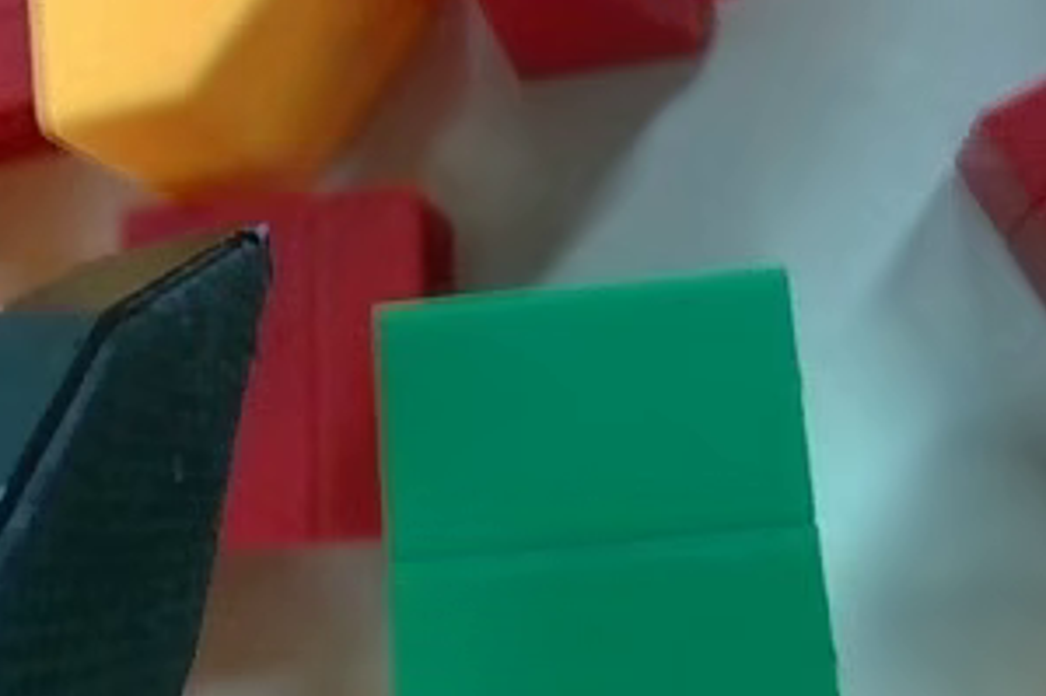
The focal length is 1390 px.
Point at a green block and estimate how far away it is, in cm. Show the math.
Pixel: (613, 648)
Opposite edges: (390, 603), (818, 563)
Apparent size = sqrt((818 - 390)^2 + (603 - 563)^2) = 430 px
Real size ≈ 3.0 cm
Distance from the camera = focal length * real size / apparent size = 1390 * 3.0 / 430 = 9.7 cm
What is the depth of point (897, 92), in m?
0.13
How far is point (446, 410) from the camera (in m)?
0.10
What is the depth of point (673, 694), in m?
0.09
